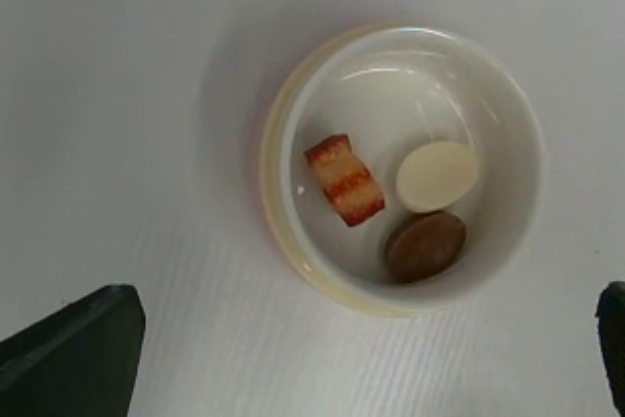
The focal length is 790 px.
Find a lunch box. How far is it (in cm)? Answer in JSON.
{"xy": [401, 164], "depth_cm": 34.1}
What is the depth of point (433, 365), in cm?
36.1
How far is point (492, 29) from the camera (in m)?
0.367
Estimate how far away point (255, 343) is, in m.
0.336
